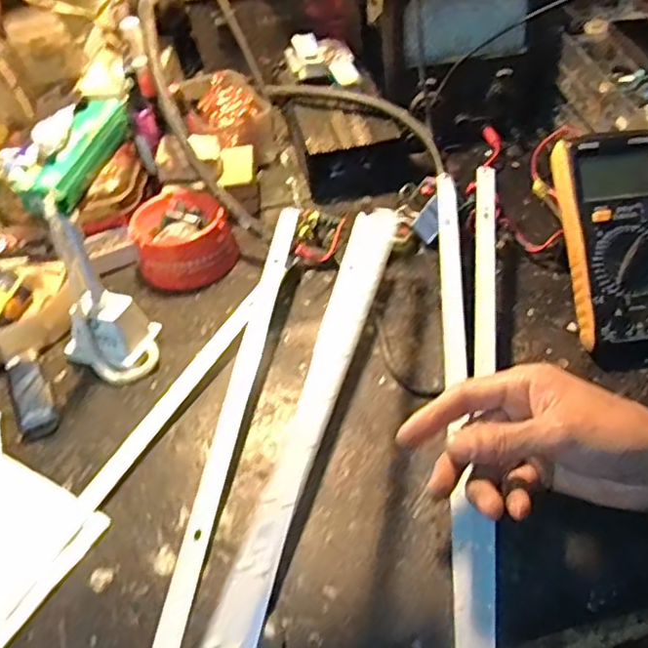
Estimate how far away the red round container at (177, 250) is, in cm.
56.7
